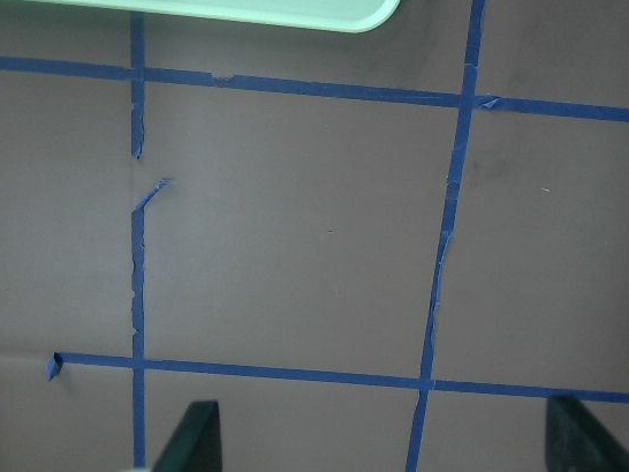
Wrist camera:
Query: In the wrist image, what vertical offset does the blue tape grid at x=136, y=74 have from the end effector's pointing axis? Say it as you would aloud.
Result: up: fourteen centimetres
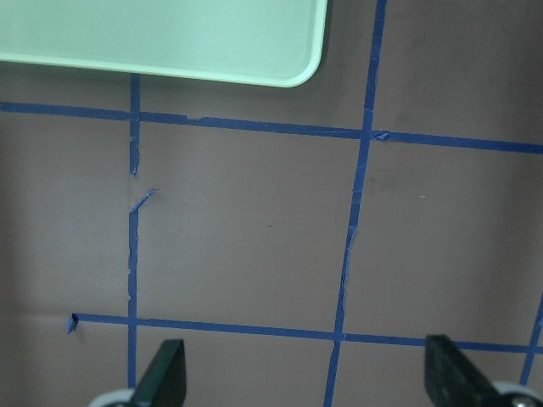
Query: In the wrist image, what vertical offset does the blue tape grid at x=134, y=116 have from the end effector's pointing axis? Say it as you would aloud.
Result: up: twelve centimetres
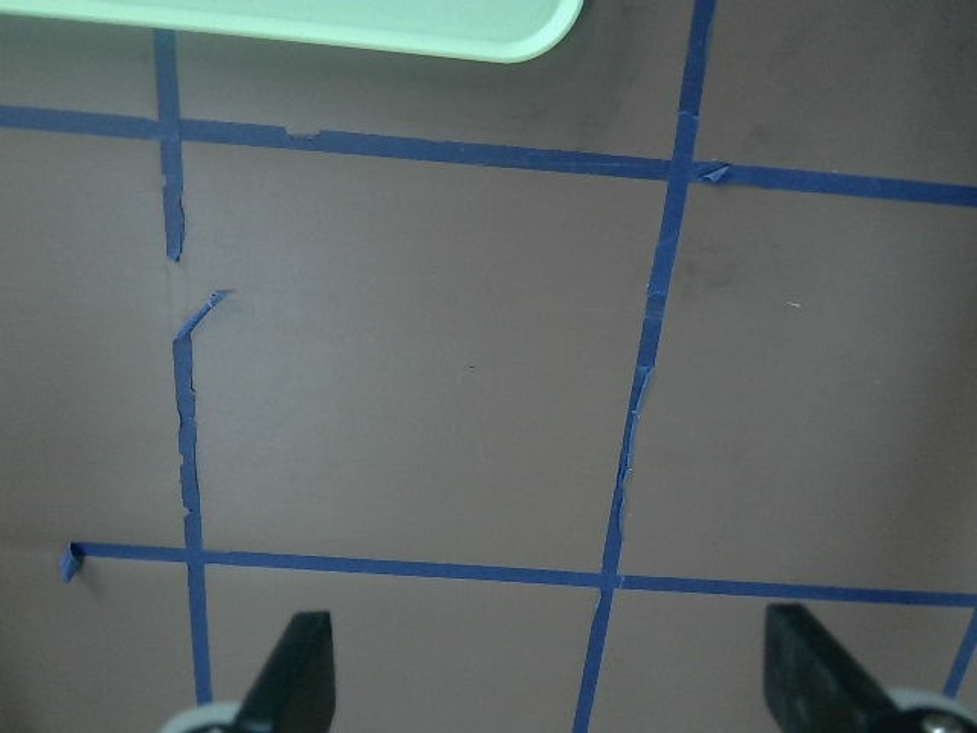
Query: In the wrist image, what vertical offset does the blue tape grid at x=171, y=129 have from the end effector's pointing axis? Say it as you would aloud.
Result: up: fifteen centimetres
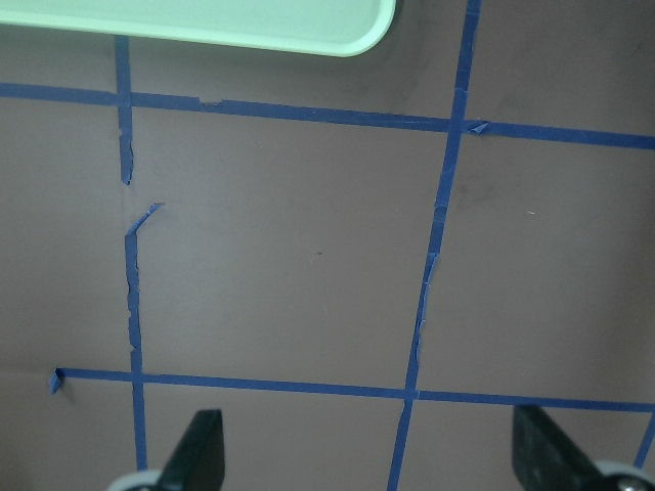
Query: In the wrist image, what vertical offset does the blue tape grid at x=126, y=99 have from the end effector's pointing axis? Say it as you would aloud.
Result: up: fourteen centimetres
